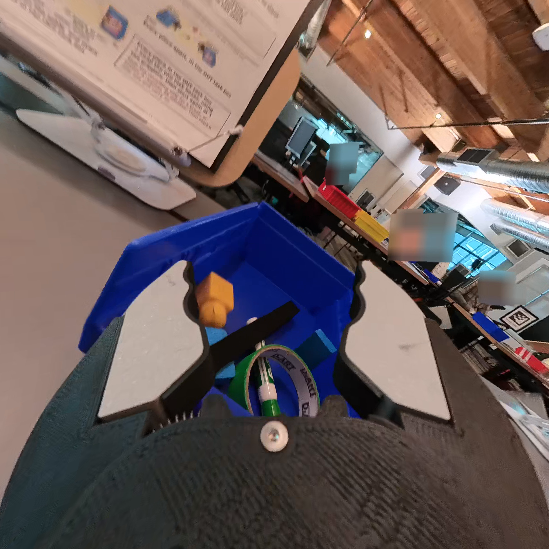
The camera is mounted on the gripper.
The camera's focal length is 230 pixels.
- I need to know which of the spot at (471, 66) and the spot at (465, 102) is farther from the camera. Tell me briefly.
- The more distant is the spot at (465, 102).
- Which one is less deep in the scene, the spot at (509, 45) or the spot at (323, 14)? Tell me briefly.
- The spot at (509, 45) is nearer the lens.
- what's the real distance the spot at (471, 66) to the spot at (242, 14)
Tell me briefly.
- Best guess: 4.74 m.
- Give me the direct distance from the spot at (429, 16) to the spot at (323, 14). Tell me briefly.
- Just about 1.74 m.
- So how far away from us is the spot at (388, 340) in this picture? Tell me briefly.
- The camera is 0.08 m from the spot at (388, 340).
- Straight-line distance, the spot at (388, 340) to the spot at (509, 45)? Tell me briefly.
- About 5.13 m.
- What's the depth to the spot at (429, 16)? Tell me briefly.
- Depth: 3.00 m.
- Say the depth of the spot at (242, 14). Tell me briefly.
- The camera is 0.30 m from the spot at (242, 14).
